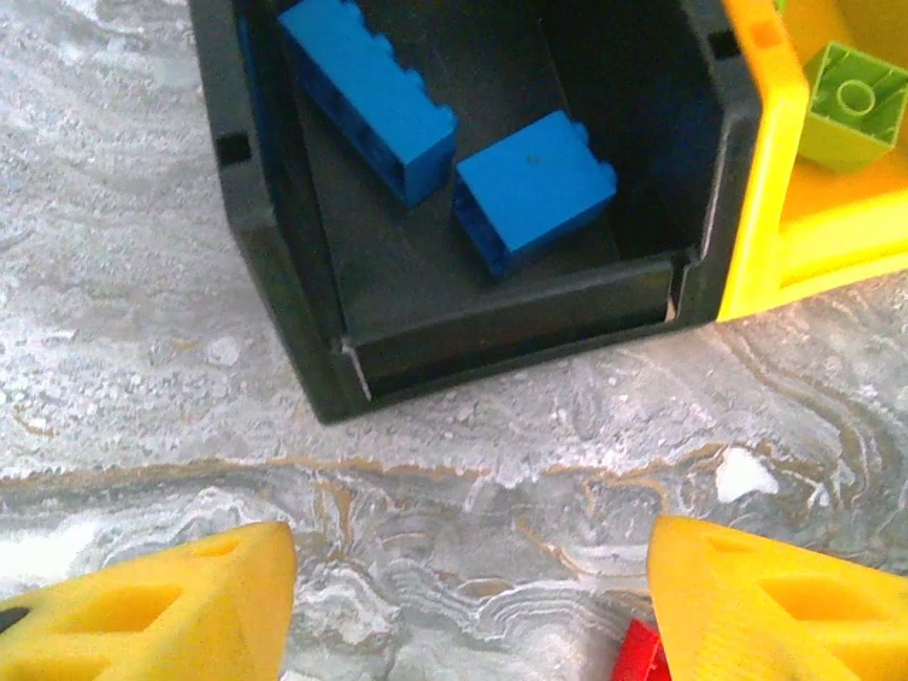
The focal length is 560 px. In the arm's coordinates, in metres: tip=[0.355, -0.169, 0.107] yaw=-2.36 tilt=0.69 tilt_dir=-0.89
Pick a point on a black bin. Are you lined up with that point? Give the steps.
Black bin: pixel (305, 341)
Going straight down, the gripper lands at: (447, 515)
Gap right in the picture ≈ -0.036 m
Gap up in the picture ≈ 0.044 m
Picture right, in the arm's axes = (cos(yaw), sin(yaw)) = (cos(-2.36), sin(-2.36)) = (-0.710, -0.704)
Picture up, in the arm's axes = (-sin(yaw), cos(yaw)) = (0.704, -0.710)
Move = gap right × picture right + gap up × picture up = -0.036 × (-0.710, -0.704) + 0.044 × (0.704, -0.710) = (0.057, -0.006) m
Target = tip + move = (0.355, -0.169) + (0.057, -0.006) = (0.412, -0.175) m
Length of the move = √(0.057² + (-0.006)²) = 0.057 m
Lined up (within 0.02 m)? 0.057 ≥ 0.02, so no
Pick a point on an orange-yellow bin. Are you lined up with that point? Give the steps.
Orange-yellow bin: pixel (766, 213)
Going straight down, the gripper lands at: (447, 515)
Gap right in the picture ≈ 0.080 m
Gap up in the picture ≈ 0.077 m
Picture right, in the arm's axes = (cos(yaw), sin(yaw)) = (cos(-2.36), sin(-2.36)) = (-0.710, -0.704)
Picture up, in the arm's axes = (-sin(yaw), cos(yaw)) = (0.704, -0.710)
Move = gap right × picture right + gap up × picture up = 0.080 × (-0.710, -0.704) + 0.077 × (0.704, -0.710) = (-0.003, -0.111) m
Target = tip + move = (0.355, -0.169) + (-0.003, -0.111) = (0.352, -0.280) m
Length of the move = √((-0.003)² + (-0.111)²) = 0.111 m
Lined up (within 0.02 m)? 0.111 ≥ 0.02, so no
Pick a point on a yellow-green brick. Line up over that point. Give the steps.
Yellow-green brick: pixel (851, 102)
Going straight down, the gripper lands at: (447, 515)
Gap right in the picture ≈ 0.140 m
Gap up in the picture ≈ 0.138 m
Picture right, in the arm's axes = (cos(yaw), sin(yaw)) = (cos(-2.36), sin(-2.36)) = (-0.710, -0.704)
Picture up, in the arm's axes = (-sin(yaw), cos(yaw)) = (0.704, -0.710)
Move = gap right × picture right + gap up × picture up = 0.140 × (-0.710, -0.704) + 0.138 × (0.704, -0.710) = (-0.002, -0.197) m
Target = tip + move = (0.355, -0.169) + (-0.002, -0.197) = (0.353, -0.366) m
Length of the move = √((-0.002)² + (-0.197)²) = 0.197 m
Lined up before moving (within 0.02 m)? 0.197 ≥ 0.02, so no
